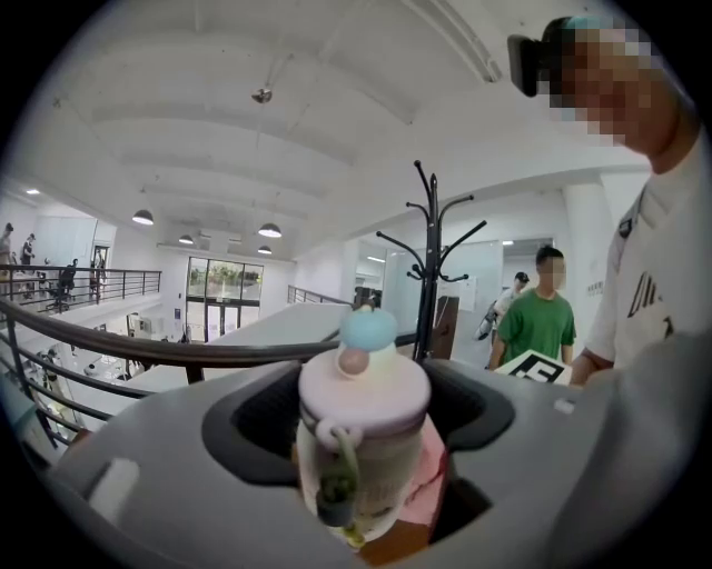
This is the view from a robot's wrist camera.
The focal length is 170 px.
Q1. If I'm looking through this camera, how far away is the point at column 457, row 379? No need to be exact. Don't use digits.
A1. Seven centimetres

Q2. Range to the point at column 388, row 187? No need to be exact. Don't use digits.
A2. One hundred ninety-nine centimetres

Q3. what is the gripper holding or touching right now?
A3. a pastel cup with a lid

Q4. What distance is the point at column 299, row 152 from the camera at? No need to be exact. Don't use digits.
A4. Two hundred fifty-four centimetres

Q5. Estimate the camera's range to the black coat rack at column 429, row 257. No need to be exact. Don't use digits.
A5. Fifty-three centimetres

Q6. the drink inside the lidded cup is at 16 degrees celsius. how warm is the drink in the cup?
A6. it's at 16 degrees celsius.

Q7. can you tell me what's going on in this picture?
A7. a gripper is around a pastel lidded cup on an upper floor with dark railings, with a coat rack and a few people nearby in a big white indoor space.

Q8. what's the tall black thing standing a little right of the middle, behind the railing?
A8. it's a black coat rack with curved hooks.

